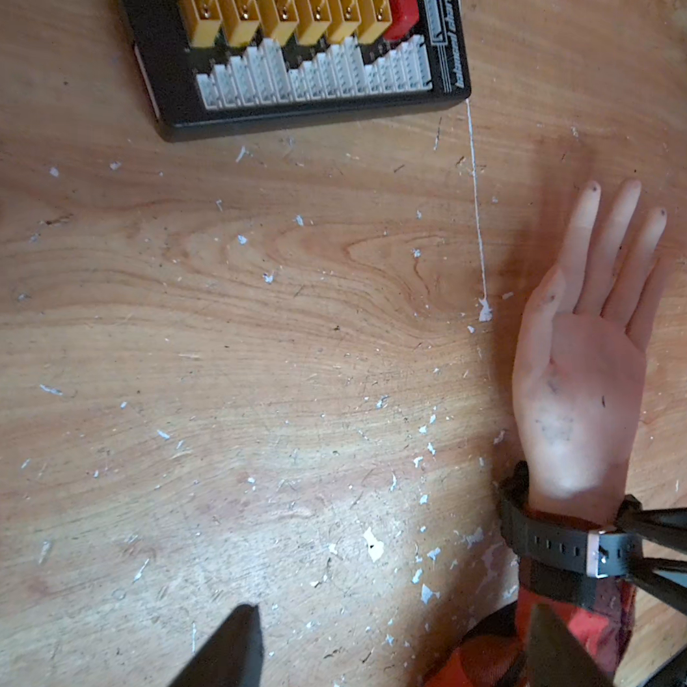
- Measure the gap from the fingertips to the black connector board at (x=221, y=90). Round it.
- Approximately 17 centimetres.
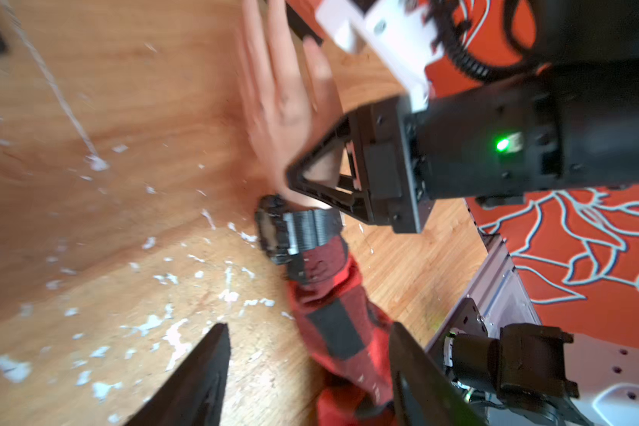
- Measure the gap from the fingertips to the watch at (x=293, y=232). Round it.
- Approximately 11 centimetres.
